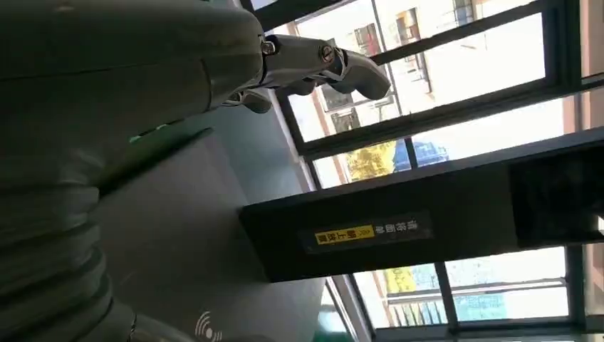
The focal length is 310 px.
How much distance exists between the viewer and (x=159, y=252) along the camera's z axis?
30.5cm

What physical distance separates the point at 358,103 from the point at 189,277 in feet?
5.98

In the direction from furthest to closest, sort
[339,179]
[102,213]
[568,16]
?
[339,179] > [568,16] > [102,213]

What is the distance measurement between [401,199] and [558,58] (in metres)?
1.84

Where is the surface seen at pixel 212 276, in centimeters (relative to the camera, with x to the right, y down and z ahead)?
(-11.4, 12.7, 37.1)

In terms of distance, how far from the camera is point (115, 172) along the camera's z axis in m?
0.29

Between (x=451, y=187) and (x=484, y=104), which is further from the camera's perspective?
(x=484, y=104)

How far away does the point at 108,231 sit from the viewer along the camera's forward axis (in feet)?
0.85

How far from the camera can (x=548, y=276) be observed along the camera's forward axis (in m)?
2.07

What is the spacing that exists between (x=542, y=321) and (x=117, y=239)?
2858 millimetres

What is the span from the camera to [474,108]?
1.80 m

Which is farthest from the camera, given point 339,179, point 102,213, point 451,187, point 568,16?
point 339,179

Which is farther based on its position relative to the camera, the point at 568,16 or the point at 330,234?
the point at 568,16

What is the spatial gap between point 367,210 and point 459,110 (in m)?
1.72

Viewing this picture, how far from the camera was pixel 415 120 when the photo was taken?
191.7 cm

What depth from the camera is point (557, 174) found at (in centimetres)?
32.3

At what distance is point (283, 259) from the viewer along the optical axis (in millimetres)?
463

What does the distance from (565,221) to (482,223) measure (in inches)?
3.29

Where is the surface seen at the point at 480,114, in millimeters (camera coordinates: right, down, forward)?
(1026, -338, 1785)

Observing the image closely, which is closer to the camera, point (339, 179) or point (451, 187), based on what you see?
point (451, 187)

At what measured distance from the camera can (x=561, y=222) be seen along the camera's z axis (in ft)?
1.11

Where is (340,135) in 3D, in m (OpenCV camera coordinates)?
(0.231, -0.252, 2.100)

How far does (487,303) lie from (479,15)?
1.99 meters
